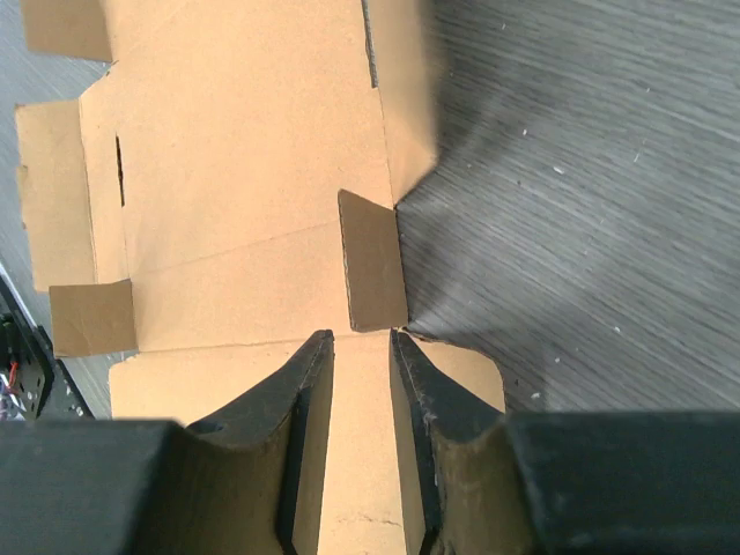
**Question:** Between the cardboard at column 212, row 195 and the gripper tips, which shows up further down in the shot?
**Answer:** The gripper tips are further down in the shot.

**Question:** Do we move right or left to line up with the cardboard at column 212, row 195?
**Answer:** Going by the photo, left.

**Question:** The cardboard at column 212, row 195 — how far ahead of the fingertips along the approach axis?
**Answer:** About 15.9cm.

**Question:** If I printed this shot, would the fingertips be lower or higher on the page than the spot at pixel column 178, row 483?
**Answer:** The fingertips are higher in the shot.

